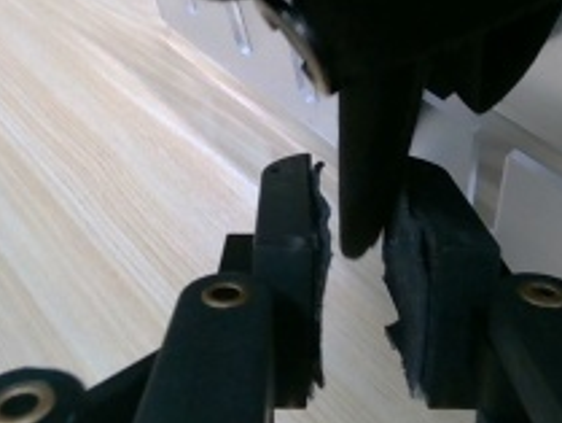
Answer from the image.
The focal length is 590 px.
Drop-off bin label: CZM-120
Q: Find the distance between the point at column 375, row 152 and the camera. Measure in cm.
A: 7.9 cm
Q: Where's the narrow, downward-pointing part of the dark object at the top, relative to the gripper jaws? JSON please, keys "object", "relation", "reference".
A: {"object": "narrow part of the dark object", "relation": "next to", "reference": "gripper jaws"}
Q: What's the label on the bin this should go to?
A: CZM-120
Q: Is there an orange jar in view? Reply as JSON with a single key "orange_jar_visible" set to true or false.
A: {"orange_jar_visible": false}
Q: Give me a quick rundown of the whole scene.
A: A black two-jaw gripper with ragged dark padding on its inner faces reaches in from the bottom of the view. A dark object with a narrow part pointing down comes in from the top, near the jaws. Behind them is a pale wood-grain surface, with whitish and clear-looking pieces toward the upper right.
